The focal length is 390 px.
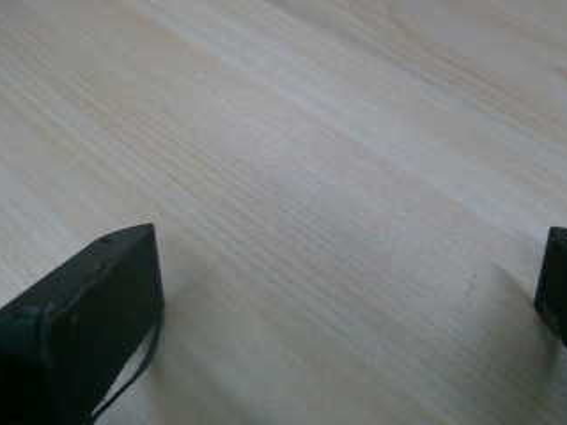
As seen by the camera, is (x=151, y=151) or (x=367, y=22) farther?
(x=367, y=22)

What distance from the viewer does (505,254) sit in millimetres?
100

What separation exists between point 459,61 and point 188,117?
9.7 centimetres

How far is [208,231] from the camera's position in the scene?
110 mm

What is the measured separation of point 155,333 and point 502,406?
8.5cm

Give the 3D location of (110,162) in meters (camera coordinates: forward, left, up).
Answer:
(0.123, 0.053, 0.016)

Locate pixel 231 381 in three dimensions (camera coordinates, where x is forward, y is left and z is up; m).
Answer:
(0.092, 0.012, -0.040)

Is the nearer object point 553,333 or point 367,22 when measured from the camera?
point 553,333

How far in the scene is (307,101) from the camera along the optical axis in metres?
0.128

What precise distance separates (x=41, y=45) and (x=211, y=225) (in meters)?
0.103

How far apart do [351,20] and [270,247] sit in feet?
0.316

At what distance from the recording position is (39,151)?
4.99 inches

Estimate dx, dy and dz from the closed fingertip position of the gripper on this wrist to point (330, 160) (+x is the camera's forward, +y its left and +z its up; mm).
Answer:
(6, 3, 22)

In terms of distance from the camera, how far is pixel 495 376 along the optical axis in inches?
3.44

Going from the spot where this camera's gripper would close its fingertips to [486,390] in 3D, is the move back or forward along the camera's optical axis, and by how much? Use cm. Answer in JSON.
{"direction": "back", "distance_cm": 2.5}

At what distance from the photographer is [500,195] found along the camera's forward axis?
0.108m

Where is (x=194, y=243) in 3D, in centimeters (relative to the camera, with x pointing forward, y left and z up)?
(10.9, 2.4, -0.9)

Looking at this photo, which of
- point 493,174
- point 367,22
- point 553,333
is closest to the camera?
point 553,333

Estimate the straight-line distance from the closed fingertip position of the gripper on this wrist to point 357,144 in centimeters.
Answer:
3.0

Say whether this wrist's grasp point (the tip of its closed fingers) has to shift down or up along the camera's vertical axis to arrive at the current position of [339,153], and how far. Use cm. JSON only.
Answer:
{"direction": "up", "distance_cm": 2.5}

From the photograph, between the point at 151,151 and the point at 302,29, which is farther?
the point at 302,29

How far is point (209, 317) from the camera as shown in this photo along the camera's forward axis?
0.099 meters

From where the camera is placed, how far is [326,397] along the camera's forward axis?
0.089m

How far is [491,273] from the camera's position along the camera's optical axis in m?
0.098

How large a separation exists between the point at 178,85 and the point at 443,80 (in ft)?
0.302

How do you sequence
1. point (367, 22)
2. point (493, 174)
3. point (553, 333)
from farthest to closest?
point (367, 22), point (493, 174), point (553, 333)

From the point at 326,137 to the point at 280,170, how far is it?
0.062 ft
